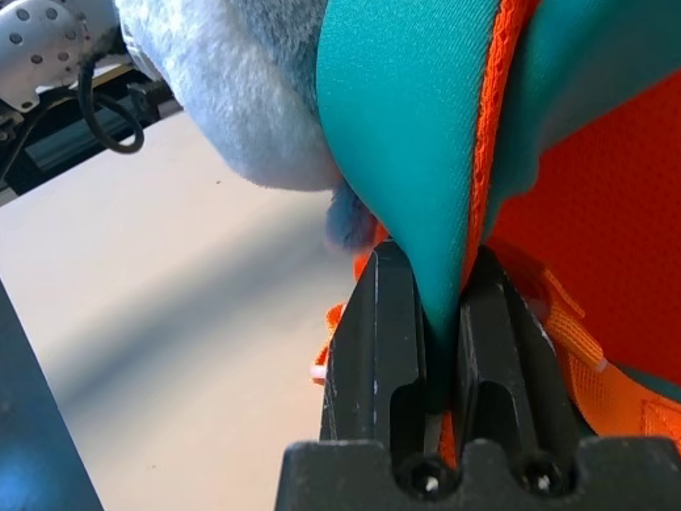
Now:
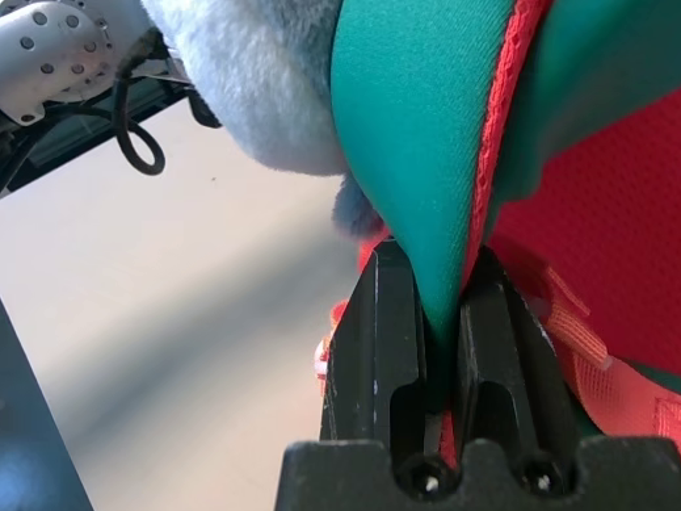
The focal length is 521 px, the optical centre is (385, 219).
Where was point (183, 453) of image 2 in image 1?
[175, 431]
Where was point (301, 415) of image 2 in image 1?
[289, 395]
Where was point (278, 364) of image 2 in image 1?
[268, 346]
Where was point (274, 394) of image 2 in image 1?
[264, 375]
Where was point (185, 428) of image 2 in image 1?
[177, 408]
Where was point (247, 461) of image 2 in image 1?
[236, 438]
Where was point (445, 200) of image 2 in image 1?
moved
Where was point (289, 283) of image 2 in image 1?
[280, 268]
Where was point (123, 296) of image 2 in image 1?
[119, 282]
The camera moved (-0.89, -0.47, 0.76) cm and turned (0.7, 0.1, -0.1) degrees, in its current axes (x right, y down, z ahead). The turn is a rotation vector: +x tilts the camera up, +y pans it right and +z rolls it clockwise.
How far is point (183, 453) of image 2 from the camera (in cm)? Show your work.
Match in image 1: (175, 431)
Lens distortion: small
Without the rotation = (175, 431) rotated by (-0.7, -0.1, 0.1) degrees = (172, 438)
Parallax in y = 438 - 453 = -15 px
Pixels from centre = 438 - 219 = 219 px
Depth = (focal length · move down - pixels from centre · move ahead) / parallax = (521 · (-0.47) - 219 · 0.76) / (-15) = (-244.87 - 166.44) / (-15) = -411.31 / (-15) = 27.4 cm
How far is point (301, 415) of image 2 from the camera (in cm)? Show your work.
Match in image 1: (289, 395)
Lens distortion: small
Without the rotation = (289, 395) rotated by (-0.7, -0.1, 0.1) degrees = (287, 402)
Parallax in x = 287 - 301 = -14 px
Pixels from centre = 287 - 385 = -98 px
Depth = (focal length · move right - pixels from centre · move ahead) / parallax = (521 · (-0.89) - (-98) · 0.76) / (-14) = (-463.69 - (-74.48)) / (-14) = -389.21 / (-14) = 27.8 cm
